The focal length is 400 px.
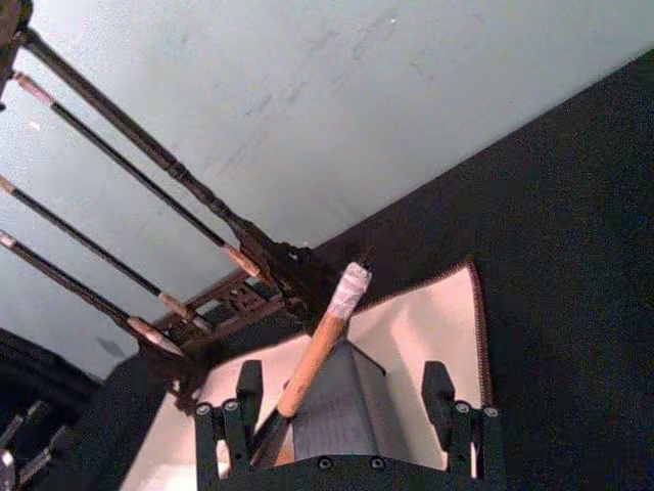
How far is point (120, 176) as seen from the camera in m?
0.543

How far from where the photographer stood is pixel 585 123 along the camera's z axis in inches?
12.72

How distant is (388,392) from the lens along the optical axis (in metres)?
0.284

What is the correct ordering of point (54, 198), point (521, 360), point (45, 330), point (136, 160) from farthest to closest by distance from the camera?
point (45, 330) > point (54, 198) > point (136, 160) > point (521, 360)

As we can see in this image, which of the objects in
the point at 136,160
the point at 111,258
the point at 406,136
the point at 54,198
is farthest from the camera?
the point at 54,198

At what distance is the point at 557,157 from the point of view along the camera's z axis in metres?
0.323

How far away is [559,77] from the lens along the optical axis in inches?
14.11

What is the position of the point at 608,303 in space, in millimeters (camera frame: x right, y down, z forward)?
(158, 32, 222)

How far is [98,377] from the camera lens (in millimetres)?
1060

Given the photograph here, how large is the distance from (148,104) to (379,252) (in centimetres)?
31.1

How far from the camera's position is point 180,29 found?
15.42 inches

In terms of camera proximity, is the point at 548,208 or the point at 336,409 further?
the point at 548,208

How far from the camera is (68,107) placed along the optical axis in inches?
18.88

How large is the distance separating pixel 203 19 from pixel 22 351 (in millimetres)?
965

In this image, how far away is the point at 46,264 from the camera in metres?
0.418

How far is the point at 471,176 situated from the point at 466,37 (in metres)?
0.124

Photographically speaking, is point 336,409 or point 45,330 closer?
point 336,409

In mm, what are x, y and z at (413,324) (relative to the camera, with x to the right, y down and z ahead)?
(70, 62, 317)

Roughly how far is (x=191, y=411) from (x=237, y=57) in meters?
0.413

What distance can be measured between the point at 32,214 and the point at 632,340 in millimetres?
766

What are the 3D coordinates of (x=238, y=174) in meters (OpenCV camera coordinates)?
(-0.108, -0.089, 0.503)

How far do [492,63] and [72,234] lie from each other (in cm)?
41.3

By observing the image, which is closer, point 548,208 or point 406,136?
point 548,208
